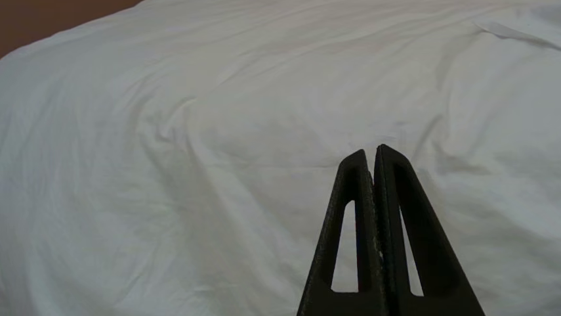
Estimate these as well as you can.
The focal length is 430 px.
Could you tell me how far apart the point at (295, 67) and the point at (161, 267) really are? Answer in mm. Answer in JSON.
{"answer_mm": 292}
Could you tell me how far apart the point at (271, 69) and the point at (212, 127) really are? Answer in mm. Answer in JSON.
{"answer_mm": 118}
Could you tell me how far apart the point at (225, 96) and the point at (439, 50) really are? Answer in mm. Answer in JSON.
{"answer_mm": 284}
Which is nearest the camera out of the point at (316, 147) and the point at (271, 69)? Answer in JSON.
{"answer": "point at (316, 147)"}
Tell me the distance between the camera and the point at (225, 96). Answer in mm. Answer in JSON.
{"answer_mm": 527}
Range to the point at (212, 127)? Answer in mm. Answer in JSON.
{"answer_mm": 503}
